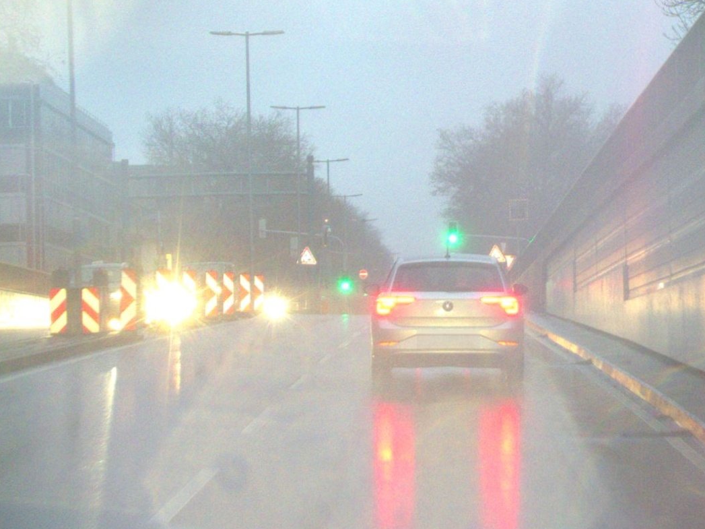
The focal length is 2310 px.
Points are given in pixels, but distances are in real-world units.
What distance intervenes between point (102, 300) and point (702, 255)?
554 inches

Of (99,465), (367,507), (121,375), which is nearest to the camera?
(367,507)

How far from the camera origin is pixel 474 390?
959 inches

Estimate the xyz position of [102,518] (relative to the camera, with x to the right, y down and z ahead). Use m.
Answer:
(-3.96, 4.00, 36.78)

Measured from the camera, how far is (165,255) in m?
39.1

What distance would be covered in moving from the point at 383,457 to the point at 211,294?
24.4 meters

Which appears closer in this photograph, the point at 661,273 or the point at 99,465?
the point at 661,273

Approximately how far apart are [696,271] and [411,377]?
3.88 m

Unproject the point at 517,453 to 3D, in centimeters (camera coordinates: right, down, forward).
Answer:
(175, 200, 2440)

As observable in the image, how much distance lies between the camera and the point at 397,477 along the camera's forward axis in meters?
24.4

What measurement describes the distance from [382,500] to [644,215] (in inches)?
408

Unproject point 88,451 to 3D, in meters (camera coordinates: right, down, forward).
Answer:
(-4.41, 3.09, 38.77)

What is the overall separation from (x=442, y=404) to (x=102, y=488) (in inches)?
531

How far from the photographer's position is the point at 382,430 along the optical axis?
24427 millimetres

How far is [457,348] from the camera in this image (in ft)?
80.0

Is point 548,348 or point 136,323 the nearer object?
point 548,348

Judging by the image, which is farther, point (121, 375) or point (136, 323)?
point (121, 375)

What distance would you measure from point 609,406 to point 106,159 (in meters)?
16.4

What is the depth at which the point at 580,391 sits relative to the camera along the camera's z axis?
2406 cm

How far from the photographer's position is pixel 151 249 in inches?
1536

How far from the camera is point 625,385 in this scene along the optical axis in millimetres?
24418

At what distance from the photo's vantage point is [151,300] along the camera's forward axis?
128 ft

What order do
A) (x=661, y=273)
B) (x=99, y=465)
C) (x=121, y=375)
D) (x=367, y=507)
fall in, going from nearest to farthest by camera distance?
(x=367, y=507), (x=661, y=273), (x=99, y=465), (x=121, y=375)
